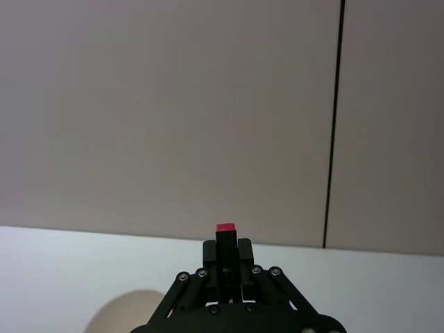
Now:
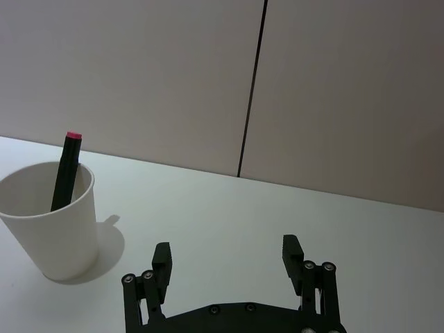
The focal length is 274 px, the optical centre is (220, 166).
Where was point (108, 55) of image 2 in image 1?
[144, 119]
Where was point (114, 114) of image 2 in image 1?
[160, 175]
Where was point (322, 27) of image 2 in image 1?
[401, 43]
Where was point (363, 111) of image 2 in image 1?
out of view
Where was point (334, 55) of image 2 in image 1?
[421, 73]
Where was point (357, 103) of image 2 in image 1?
out of view
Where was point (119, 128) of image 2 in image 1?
[168, 188]
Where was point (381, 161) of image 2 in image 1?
out of view
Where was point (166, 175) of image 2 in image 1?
hidden
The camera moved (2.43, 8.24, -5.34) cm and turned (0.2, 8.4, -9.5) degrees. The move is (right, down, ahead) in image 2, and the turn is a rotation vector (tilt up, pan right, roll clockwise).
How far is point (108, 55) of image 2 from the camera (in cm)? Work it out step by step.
Same point in image 1: (144, 119)
Lens distortion: small
Without the rotation = (144, 119) rotated by (-0.2, -8.4, 9.5) degrees = (108, 102)
Shift in y = 102 − 55 = 47 px
Pixels from centre = 102 − 166 = -64 px
Depth = (focal length × move down − pixels from centre × move ahead) ÷ shift = (274 × 8.24 − (-64) × (-5.34)) ÷ 47 = (2257.76 − 341.76) ÷ 47 = 1916 ÷ 47 = 40.8 cm
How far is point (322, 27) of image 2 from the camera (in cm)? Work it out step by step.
Same point in image 1: (401, 43)
Lens distortion: small
Without the rotation = (401, 43) rotated by (-0.2, -8.4, 9.5) degrees = (364, 80)
Shift in y = 80 − 27 = 53 px
Pixels from centre = 80 − 166 = -86 px
Depth = (focal length × move down − pixels from centre × move ahead) ÷ shift = (274 × 8.24 − (-86) × (-5.34)) ÷ 53 = (2257.76 − 459.24) ÷ 53 = 1798.52 ÷ 53 = 33.9 cm
